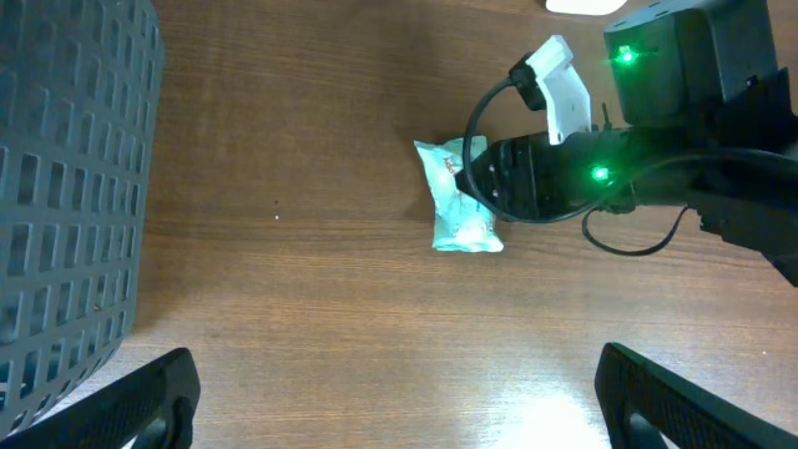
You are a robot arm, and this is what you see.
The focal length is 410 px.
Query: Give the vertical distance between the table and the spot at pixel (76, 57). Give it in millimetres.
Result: 161 millimeters
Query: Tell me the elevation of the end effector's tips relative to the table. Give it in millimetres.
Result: 331 millimeters
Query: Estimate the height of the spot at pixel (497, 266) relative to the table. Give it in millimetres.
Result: 0 millimeters
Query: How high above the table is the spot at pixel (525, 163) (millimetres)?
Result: 127 millimeters
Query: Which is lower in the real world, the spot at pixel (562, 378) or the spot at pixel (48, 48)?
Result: the spot at pixel (562, 378)
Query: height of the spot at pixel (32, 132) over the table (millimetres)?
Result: 191 millimeters
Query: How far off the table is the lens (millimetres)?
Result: 427 millimeters
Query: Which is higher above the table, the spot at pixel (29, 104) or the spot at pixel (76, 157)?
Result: the spot at pixel (29, 104)
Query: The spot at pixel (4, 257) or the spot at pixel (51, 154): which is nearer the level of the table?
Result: the spot at pixel (51, 154)
